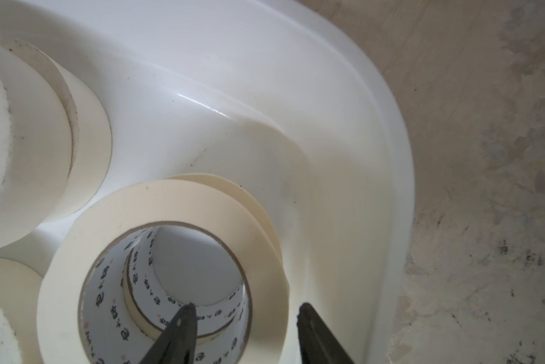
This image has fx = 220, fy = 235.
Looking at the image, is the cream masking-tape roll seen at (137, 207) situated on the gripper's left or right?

Left.

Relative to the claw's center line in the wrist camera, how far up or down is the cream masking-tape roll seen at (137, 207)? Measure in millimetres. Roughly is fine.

Up: 37 mm.

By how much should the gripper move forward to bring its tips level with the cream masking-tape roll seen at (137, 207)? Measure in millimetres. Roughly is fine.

24 mm.

